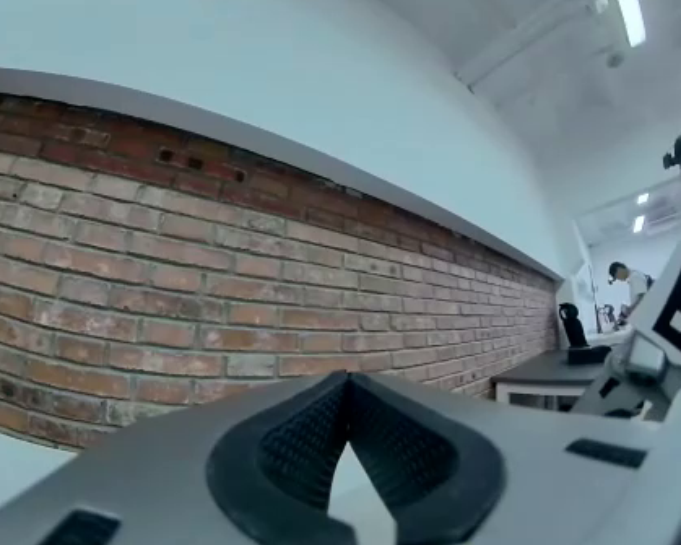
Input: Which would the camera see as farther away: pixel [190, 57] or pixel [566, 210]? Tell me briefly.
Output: Pixel [566, 210] is farther.
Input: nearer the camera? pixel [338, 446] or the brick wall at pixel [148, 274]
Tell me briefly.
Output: Should be pixel [338, 446].
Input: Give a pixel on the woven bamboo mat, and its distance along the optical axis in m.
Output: This photo doesn't show any woven bamboo mat.
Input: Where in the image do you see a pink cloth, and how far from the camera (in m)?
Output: The camera can't see the pink cloth from here.
